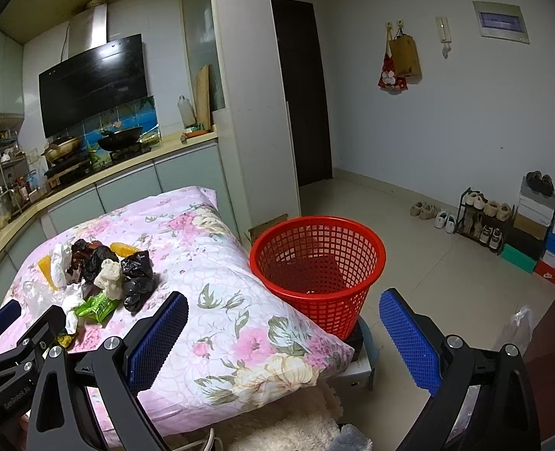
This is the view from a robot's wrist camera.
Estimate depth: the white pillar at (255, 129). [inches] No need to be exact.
Estimated at 43 in.
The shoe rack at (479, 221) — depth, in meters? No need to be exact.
Its depth is about 1.15 m.
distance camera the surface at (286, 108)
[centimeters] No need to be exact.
That's 112 cm.
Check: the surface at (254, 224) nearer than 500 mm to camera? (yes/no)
No.
